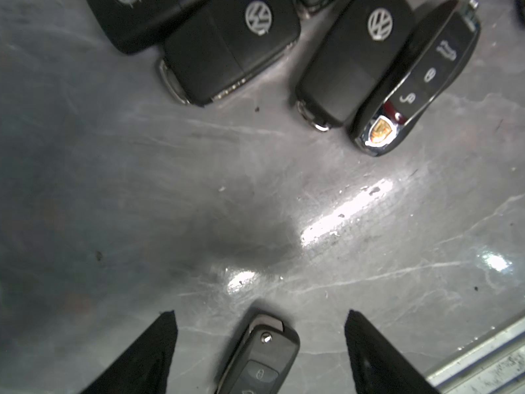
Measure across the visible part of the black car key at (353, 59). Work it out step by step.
Physical span ≈ 3.3 cm
Edge pixels: (324, 40), (381, 77)
Apparent span = sqrt((381 - 324)^2 + (77 - 40)^2) = 68 px
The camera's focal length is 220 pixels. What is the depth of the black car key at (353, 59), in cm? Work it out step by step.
Depth = focal length * physical span / apparent span = 220 * 3.3 / 68 = 10.7 cm
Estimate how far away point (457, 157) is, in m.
0.136
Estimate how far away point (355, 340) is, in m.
0.089
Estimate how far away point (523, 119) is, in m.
0.136
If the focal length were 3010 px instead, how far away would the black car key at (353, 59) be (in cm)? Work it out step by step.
Depth = focal length * physical span / apparent span = 3010 * 3.3 / 68 = 146.1 cm
